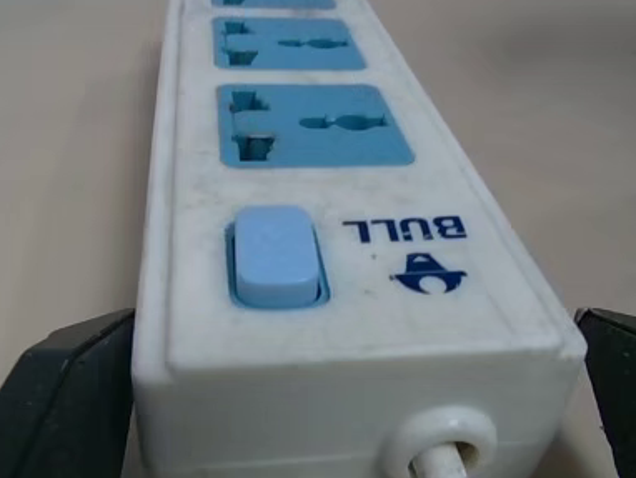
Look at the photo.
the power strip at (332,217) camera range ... 99 millimetres
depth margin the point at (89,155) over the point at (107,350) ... 82 millimetres
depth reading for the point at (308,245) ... 87 millimetres
